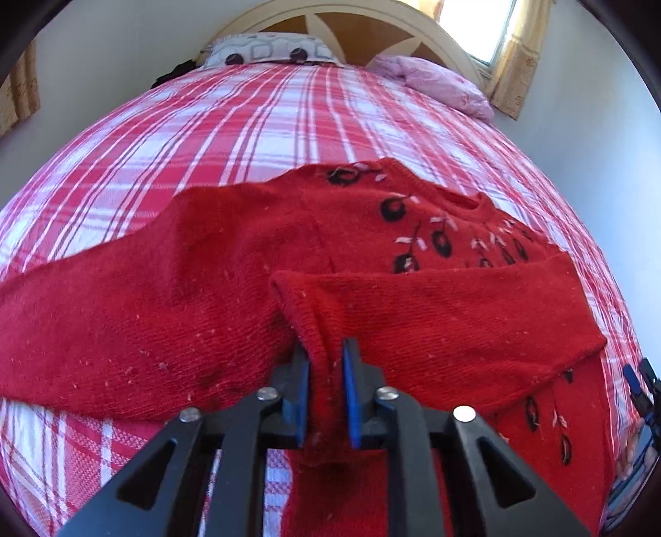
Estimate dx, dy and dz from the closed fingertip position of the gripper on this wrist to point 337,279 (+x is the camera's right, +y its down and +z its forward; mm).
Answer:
(8, -35, 10)

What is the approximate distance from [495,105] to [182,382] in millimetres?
1900

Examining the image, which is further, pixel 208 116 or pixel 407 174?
pixel 208 116

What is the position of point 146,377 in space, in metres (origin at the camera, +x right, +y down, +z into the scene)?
(-0.088, 0.048, 0.096)

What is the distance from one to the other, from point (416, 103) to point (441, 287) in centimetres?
75.0

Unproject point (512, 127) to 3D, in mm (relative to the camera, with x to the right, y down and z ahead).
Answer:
(1380, -1114, 1175)

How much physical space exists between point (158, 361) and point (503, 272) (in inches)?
10.37

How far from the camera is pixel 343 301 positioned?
0.134m

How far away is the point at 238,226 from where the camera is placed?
0.162 meters

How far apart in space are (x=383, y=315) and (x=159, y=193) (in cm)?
21.1

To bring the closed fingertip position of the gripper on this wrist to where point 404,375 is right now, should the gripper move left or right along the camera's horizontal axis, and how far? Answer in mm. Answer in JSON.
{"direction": "right", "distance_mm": 43}

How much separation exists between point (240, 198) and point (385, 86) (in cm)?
87.7

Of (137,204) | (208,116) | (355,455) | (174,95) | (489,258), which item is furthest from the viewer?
(174,95)

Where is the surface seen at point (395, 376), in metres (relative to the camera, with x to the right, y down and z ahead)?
(0.037, 0.049, 0.120)

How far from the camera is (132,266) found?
0.134 metres

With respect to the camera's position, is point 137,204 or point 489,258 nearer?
point 137,204

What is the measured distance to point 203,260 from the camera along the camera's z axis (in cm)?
14.1

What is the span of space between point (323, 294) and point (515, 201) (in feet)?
1.305

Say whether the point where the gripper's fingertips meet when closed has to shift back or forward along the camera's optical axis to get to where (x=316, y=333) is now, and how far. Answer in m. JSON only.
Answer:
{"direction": "back", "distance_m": 0.023}

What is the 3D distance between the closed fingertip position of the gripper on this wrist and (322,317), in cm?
2.2

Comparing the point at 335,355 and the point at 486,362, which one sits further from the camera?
the point at 486,362

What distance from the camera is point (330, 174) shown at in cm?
20.7

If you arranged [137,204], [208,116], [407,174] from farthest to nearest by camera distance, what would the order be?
[208,116], [407,174], [137,204]

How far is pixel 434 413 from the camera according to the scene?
0.070 metres

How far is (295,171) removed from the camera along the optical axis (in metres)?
0.198

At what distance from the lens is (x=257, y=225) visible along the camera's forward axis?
0.164 meters

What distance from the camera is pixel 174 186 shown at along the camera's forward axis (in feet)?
0.622
